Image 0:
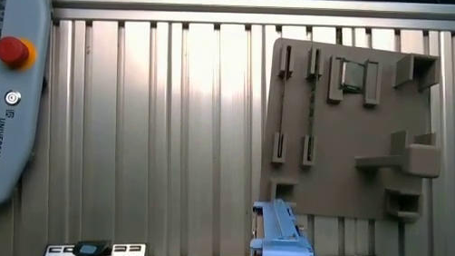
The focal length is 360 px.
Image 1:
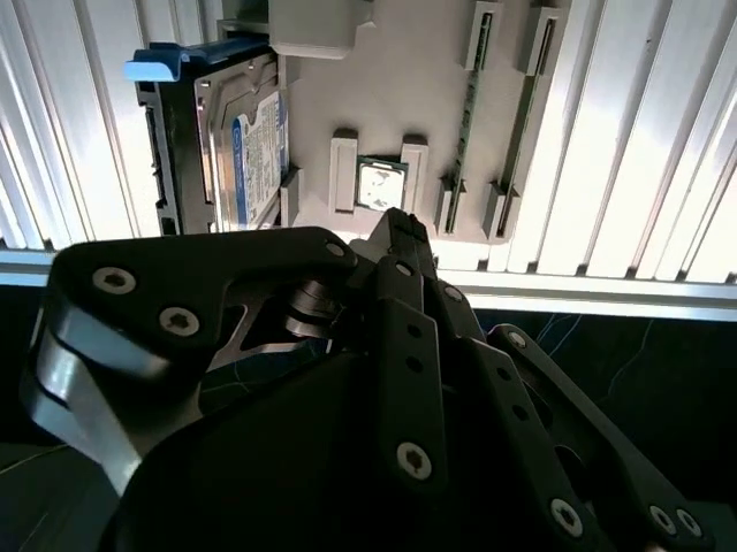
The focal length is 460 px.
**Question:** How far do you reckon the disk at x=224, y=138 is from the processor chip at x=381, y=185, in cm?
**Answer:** ~14.8 cm

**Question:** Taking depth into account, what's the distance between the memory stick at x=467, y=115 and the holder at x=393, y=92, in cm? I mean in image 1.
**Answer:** ~5.1 cm

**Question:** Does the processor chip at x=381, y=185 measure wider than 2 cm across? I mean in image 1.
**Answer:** Yes

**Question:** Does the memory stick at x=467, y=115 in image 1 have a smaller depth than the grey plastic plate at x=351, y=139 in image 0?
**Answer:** Yes

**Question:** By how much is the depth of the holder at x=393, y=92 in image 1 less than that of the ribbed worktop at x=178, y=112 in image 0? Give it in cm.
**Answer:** 15.5 cm

